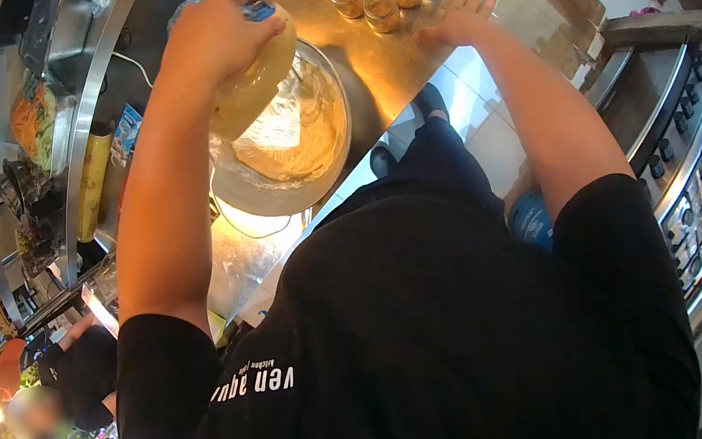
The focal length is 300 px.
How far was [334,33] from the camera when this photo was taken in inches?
19.01

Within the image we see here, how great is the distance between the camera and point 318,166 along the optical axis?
0.55 meters

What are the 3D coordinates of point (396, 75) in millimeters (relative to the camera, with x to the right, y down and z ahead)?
(88, -267, 500)

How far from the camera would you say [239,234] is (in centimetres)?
68.7

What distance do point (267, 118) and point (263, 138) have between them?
0.137 feet

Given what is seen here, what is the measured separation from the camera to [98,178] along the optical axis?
648 mm

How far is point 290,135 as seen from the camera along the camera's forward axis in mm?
526

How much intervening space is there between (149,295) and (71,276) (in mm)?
770

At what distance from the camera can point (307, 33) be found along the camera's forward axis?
0.49m

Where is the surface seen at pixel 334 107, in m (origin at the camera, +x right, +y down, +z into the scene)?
(-0.028, -0.201, 0.505)

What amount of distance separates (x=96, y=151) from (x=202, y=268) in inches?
27.10

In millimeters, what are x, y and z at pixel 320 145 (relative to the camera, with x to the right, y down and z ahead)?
(-54, -134, 525)

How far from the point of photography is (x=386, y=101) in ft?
1.73

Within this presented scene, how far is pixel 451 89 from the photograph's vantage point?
1150 millimetres

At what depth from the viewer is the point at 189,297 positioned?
0.28 m

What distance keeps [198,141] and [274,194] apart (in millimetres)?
310

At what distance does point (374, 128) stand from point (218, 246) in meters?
0.49

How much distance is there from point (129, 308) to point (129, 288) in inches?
0.87
